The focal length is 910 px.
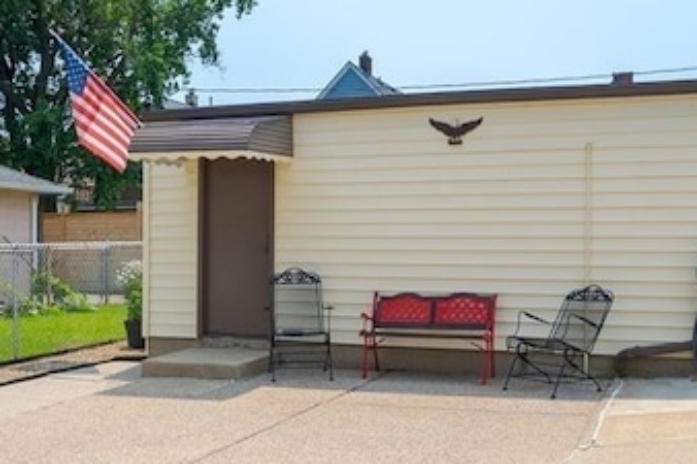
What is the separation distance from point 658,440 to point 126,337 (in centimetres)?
791

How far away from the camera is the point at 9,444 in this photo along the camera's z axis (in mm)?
6076

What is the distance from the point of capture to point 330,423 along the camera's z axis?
6.79 m

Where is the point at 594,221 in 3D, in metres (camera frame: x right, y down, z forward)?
(2.31, -0.09, 8.78)

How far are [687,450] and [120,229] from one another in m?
18.3

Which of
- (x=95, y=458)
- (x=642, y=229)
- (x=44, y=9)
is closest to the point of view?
(x=95, y=458)

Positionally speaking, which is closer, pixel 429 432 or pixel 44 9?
pixel 429 432

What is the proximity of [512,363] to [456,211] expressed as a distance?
159cm

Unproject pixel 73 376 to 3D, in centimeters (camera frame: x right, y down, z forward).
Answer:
(-283, 149, 913)

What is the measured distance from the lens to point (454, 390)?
8239 mm

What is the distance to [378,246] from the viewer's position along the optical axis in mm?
9407

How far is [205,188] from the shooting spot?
1000 cm

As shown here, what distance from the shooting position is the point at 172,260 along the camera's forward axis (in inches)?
395

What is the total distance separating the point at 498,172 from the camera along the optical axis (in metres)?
9.05

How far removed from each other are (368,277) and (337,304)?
446 mm

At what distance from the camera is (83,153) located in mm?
26264

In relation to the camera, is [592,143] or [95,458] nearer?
[95,458]

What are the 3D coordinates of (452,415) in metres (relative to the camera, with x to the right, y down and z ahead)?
(0.81, 1.43, 7.12)

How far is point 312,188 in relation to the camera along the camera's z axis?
31.5ft

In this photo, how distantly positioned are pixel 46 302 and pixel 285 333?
30.9 ft

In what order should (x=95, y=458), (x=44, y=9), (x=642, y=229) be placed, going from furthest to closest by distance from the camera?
(x=44, y=9) > (x=642, y=229) > (x=95, y=458)

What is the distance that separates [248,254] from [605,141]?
12.5ft

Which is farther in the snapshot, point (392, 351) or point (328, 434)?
point (392, 351)
